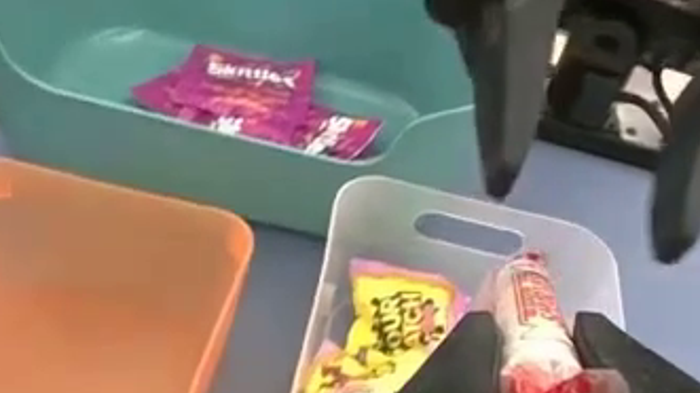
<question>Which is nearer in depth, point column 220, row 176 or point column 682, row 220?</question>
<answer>Point column 682, row 220 is nearer.</answer>
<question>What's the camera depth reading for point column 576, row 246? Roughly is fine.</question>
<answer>Roughly 33cm.</answer>
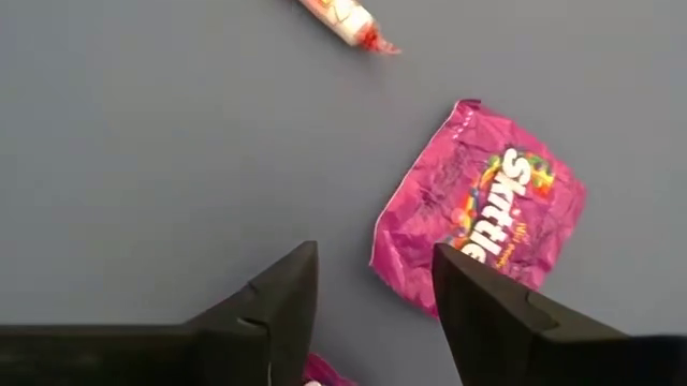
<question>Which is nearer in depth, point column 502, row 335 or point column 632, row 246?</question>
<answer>Point column 502, row 335 is nearer.</answer>
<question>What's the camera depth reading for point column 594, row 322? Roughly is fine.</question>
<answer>Roughly 6cm.</answer>
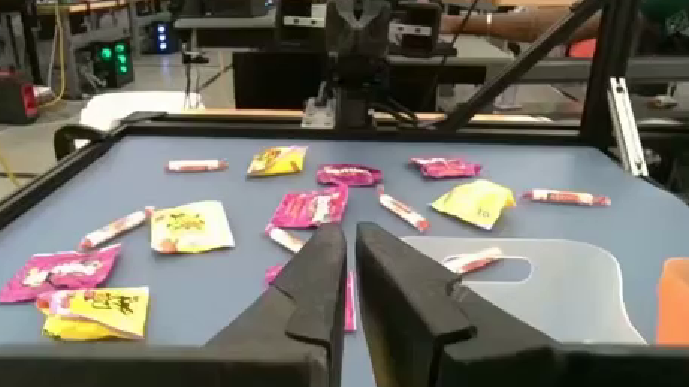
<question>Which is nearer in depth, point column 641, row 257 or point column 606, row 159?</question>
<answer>Point column 641, row 257 is nearer.</answer>
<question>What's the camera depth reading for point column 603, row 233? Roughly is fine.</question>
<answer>Roughly 50cm.</answer>
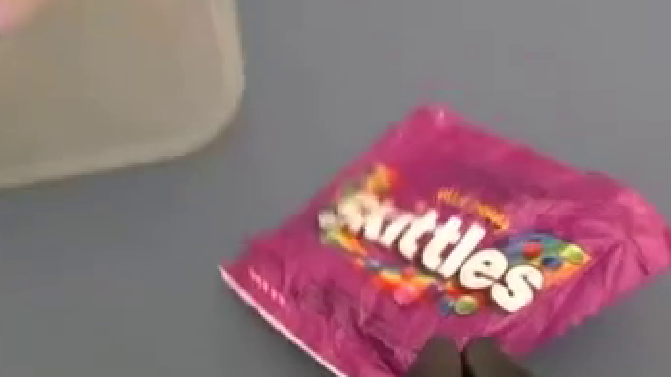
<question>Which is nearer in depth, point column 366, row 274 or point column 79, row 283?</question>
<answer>Point column 366, row 274 is nearer.</answer>
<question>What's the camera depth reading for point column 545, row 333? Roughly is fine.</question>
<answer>Roughly 12cm.</answer>
